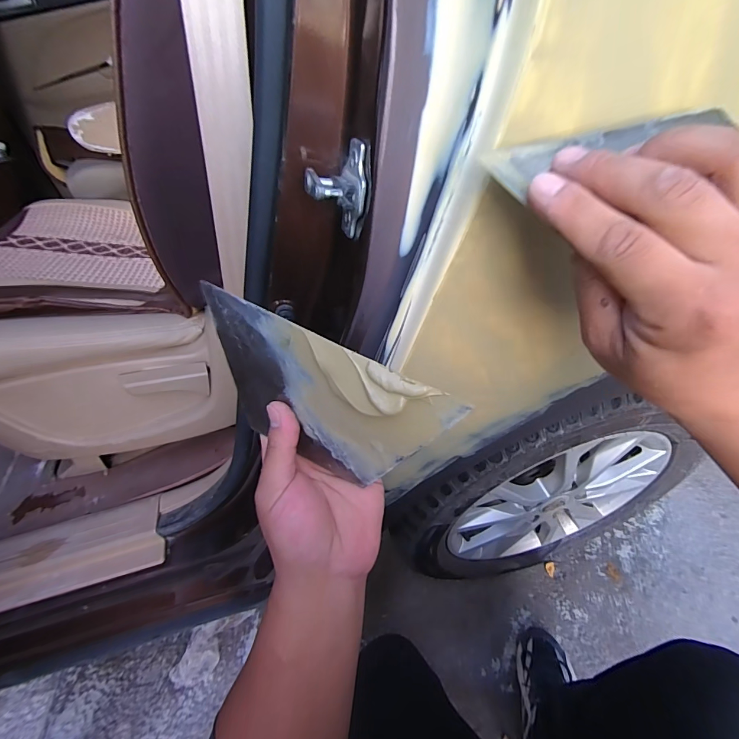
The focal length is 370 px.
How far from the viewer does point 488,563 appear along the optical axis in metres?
0.819

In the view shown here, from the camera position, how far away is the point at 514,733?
69.4cm

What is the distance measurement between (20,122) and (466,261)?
172.0 cm

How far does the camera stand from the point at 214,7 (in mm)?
289

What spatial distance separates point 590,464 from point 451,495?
272mm

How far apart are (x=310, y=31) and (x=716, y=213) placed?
341 millimetres

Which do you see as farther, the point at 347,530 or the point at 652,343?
the point at 347,530

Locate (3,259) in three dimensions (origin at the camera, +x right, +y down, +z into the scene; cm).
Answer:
(-64.1, -19.3, 64.3)

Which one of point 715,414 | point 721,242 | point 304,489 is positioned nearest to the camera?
point 721,242

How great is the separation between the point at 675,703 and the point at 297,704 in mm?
472

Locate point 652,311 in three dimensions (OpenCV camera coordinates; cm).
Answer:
(12.0, -2.4, 15.6)

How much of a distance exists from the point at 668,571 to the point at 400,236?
1.065 meters

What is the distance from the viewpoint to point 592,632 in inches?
31.30

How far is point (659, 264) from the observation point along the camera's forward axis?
0.489ft

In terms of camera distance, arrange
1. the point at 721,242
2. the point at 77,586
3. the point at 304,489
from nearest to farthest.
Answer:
the point at 721,242, the point at 304,489, the point at 77,586

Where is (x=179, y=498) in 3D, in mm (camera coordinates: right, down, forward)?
(-325, 220, 628)

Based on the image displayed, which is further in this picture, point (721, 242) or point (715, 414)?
point (715, 414)

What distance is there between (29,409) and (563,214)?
71.1cm

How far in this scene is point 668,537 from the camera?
906mm

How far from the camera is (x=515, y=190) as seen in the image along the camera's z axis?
0.601ft

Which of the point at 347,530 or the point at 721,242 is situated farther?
the point at 347,530

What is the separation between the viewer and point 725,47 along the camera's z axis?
206 mm

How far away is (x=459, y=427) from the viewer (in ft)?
1.161
